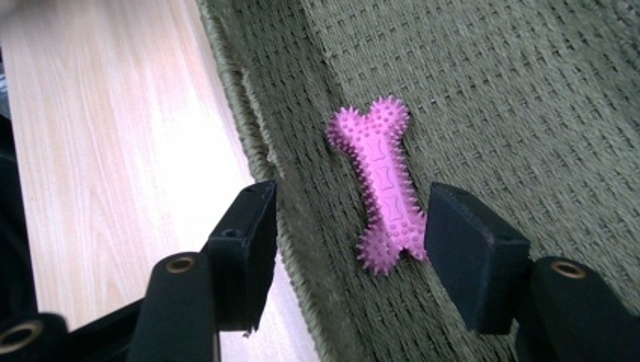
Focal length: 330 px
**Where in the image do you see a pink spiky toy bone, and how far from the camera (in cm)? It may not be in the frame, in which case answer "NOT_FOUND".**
(382, 183), 21.3 cm

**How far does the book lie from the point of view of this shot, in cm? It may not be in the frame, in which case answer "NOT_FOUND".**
NOT_FOUND

